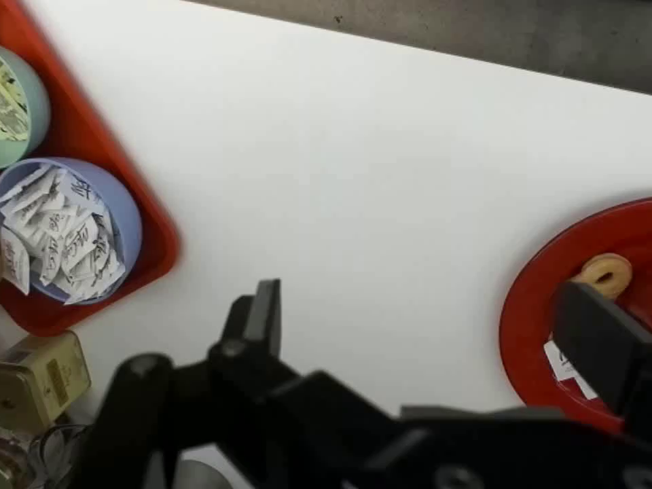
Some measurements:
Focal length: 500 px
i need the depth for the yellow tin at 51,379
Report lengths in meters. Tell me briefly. The distance from the camera to the yellow tin at 51,379 is 0.625 m.
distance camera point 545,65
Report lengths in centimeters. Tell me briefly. Relative to the camera, point 545,65 sits at a depth of 115.2 cm.
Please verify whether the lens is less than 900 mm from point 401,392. Yes
